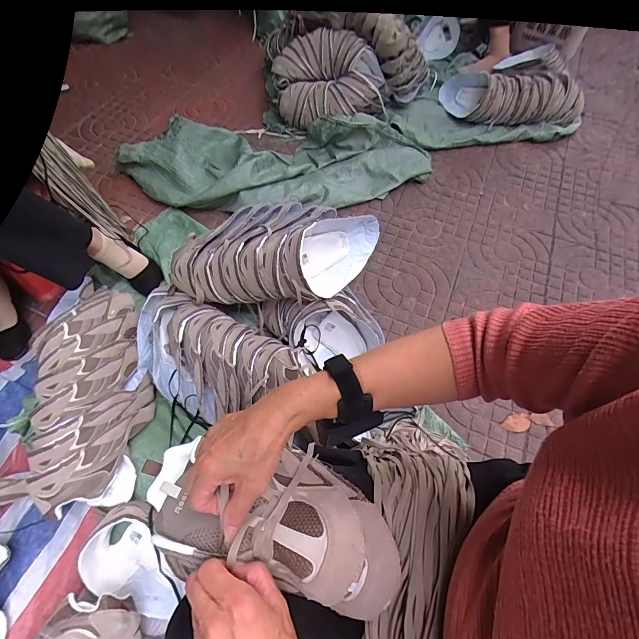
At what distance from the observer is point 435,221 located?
1090 millimetres

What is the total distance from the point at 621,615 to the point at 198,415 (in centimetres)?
71.1

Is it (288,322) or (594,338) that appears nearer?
(594,338)

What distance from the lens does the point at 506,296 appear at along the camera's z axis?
965mm

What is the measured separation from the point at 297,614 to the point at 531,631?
224 millimetres

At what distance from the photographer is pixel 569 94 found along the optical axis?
1178mm

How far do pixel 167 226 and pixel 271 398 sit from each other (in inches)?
33.60

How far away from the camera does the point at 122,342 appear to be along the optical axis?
76.0 centimetres

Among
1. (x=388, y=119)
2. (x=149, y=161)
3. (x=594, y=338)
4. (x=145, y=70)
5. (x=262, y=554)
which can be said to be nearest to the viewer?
(x=594, y=338)

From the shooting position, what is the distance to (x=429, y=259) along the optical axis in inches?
40.53

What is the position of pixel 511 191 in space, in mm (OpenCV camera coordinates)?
(638, -426, 1165)

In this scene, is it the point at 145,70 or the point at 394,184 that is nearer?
the point at 394,184

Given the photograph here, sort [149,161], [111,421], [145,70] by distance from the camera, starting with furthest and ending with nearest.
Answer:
1. [145,70]
2. [149,161]
3. [111,421]

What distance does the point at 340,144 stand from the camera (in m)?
1.124

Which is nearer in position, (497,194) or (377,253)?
(377,253)

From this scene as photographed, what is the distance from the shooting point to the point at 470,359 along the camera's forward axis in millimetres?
328

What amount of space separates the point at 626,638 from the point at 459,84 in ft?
4.282

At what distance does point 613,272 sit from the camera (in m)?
0.992

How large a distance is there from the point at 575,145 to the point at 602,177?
0.494 ft

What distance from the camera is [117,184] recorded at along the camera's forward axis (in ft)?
3.535

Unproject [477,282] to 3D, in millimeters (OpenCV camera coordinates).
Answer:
(447, -104, 989)

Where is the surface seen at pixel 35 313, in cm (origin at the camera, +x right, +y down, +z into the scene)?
(-71.2, -1.5, 87.7)

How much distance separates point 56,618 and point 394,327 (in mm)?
833
